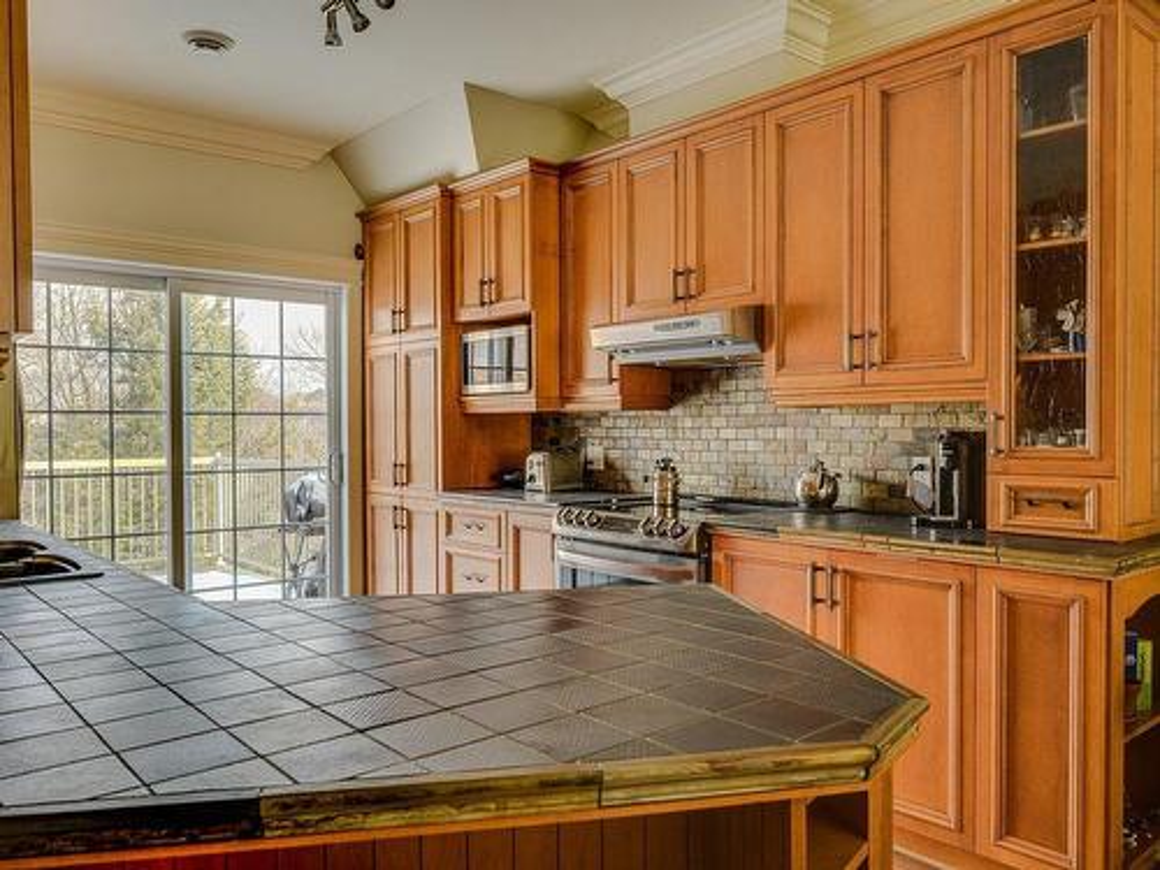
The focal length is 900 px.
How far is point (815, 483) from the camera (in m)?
3.340
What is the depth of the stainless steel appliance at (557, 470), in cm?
432.8
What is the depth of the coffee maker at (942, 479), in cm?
284.0
